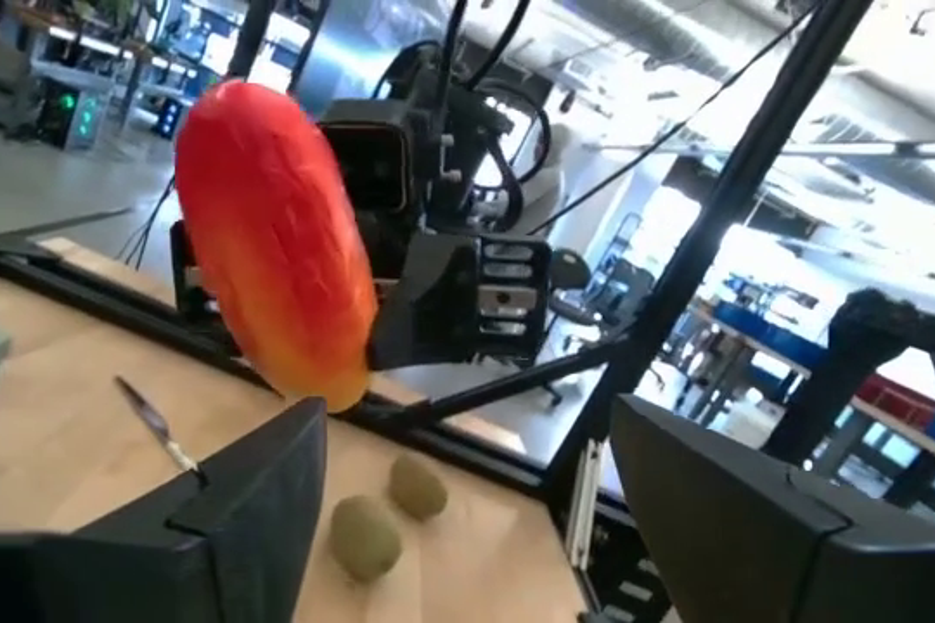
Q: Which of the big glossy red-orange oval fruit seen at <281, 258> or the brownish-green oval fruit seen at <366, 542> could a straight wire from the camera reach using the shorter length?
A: The big glossy red-orange oval fruit.
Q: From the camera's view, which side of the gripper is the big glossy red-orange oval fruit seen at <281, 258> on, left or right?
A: Left.
